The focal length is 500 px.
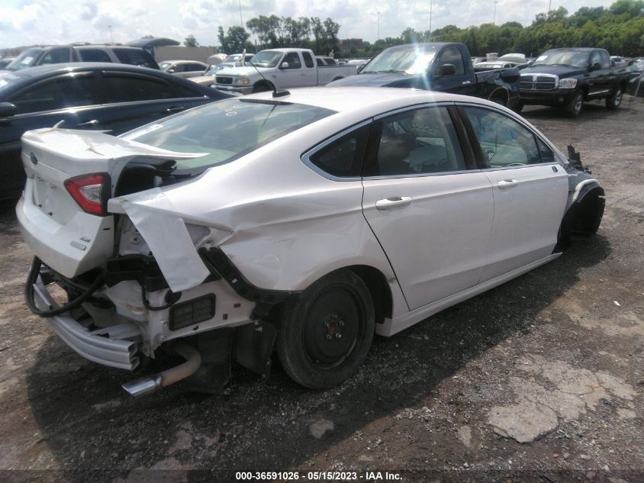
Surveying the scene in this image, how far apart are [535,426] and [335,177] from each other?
168 centimetres

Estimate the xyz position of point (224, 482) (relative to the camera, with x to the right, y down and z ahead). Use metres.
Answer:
(-0.44, 1.08, 2.24)

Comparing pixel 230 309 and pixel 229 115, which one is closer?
pixel 230 309

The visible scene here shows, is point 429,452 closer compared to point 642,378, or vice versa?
point 429,452

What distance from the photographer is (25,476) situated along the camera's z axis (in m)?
2.25

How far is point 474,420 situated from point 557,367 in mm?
827

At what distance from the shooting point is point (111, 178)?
2.18 meters

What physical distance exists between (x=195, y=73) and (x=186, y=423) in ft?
71.8

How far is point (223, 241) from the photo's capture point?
7.18ft

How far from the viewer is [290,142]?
8.48ft

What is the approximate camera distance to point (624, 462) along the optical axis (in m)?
2.38

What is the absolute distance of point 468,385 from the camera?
9.60 feet

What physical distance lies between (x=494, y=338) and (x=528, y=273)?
4.15ft

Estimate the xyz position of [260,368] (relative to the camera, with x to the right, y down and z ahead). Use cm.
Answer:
(-32, 65, 258)

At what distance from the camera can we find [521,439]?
2519 mm

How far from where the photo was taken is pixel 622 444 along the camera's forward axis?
2489 mm

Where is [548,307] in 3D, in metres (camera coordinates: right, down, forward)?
(1.75, 0.51, 3.86)

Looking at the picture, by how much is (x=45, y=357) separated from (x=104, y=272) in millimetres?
1332

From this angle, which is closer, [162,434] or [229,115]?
[162,434]

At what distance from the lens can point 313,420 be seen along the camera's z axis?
2629 mm

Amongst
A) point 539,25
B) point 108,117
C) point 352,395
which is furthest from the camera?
point 539,25

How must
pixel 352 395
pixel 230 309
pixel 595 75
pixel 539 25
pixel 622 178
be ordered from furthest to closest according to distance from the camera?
1. pixel 539 25
2. pixel 595 75
3. pixel 622 178
4. pixel 352 395
5. pixel 230 309

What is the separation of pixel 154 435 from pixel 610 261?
14.0ft
